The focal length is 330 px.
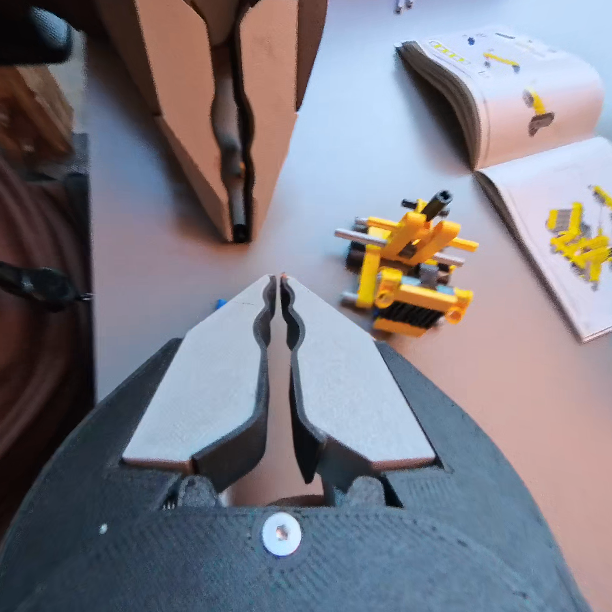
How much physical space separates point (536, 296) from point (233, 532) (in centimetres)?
21.3

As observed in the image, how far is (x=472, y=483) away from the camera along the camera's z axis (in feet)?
0.206

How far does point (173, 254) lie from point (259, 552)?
0.509 ft

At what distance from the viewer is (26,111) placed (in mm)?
818

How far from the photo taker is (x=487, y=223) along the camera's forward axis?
0.697 ft

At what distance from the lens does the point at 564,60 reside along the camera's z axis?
0.238m

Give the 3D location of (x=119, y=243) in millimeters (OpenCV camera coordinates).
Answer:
(-101, -33, 169)

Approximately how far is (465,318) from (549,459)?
78 mm

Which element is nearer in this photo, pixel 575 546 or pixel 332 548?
pixel 332 548

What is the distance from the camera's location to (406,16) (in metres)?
0.264

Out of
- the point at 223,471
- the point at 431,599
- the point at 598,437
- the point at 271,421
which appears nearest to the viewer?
the point at 431,599

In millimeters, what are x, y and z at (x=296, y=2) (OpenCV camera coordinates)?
(-5, -124, 136)

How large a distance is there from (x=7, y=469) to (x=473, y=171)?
0.368 metres

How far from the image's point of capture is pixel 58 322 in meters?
0.227

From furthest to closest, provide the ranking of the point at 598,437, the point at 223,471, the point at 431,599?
the point at 598,437, the point at 223,471, the point at 431,599

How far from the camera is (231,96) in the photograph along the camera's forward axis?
0.699ft

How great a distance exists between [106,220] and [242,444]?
0.161m

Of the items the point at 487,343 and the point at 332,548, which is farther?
the point at 487,343

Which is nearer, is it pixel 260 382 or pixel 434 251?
pixel 260 382

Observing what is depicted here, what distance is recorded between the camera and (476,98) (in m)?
0.208

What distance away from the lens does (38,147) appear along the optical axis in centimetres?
92.0

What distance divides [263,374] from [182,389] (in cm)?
2.0

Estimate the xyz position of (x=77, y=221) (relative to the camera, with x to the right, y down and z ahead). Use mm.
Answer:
(-240, -87, 324)
